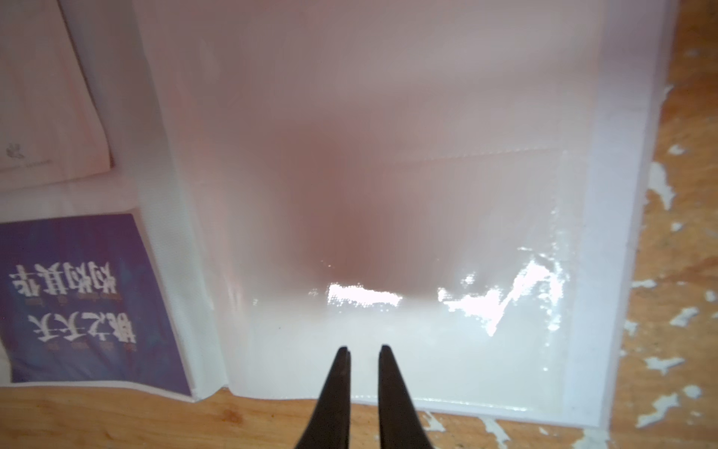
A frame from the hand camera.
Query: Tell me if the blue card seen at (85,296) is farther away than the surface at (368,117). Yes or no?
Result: yes
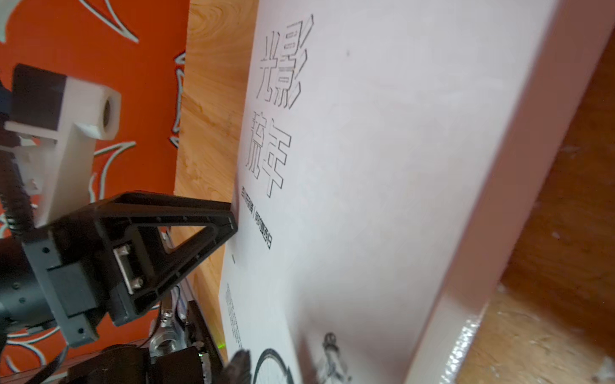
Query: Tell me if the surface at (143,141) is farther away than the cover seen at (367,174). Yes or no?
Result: yes
